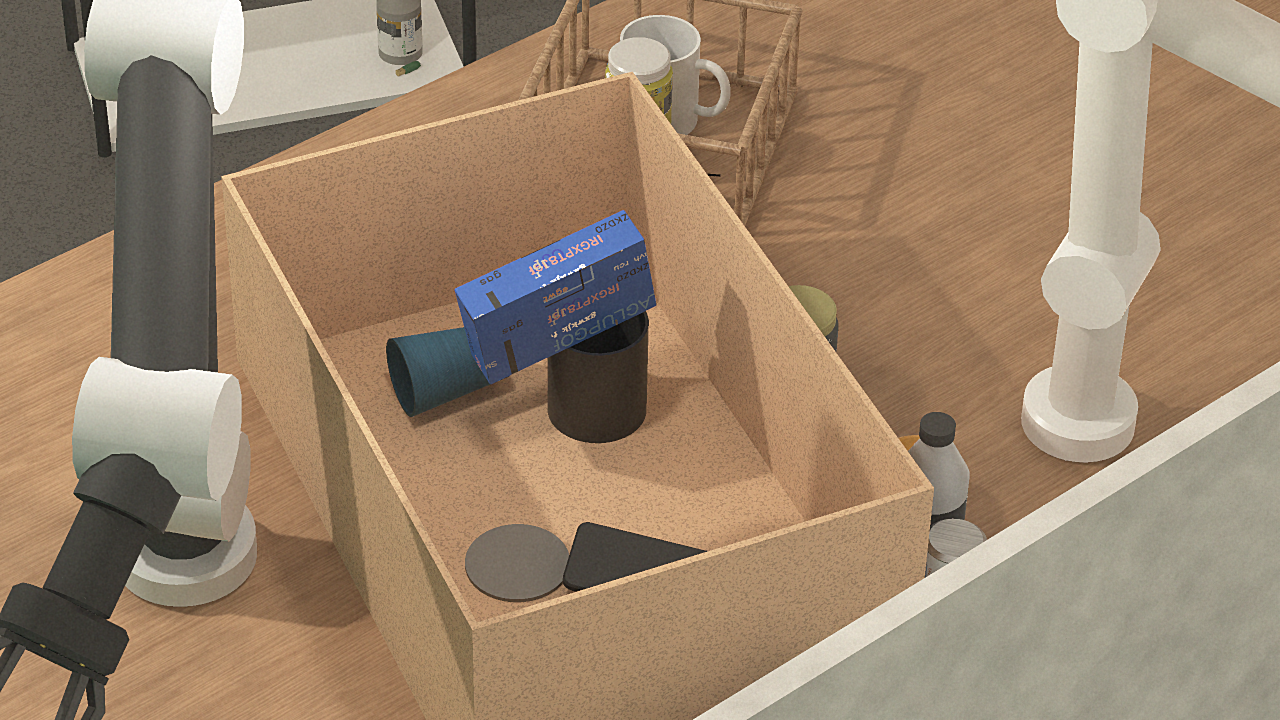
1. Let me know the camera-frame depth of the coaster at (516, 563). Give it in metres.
2.88
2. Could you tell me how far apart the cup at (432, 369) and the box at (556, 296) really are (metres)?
0.17
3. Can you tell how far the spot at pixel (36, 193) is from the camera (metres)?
4.51
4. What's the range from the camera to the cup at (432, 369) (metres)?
2.98
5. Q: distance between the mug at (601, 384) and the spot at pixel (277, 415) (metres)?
0.30
